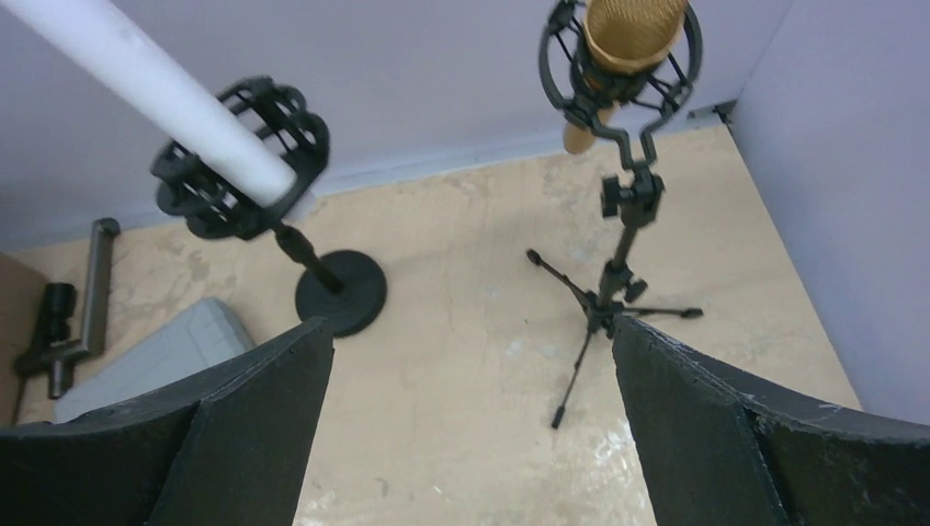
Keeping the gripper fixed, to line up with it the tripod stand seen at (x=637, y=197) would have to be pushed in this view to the left.
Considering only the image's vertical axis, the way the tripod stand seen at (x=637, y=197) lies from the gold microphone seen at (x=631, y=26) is down.
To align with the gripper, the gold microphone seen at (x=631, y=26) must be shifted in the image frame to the left.
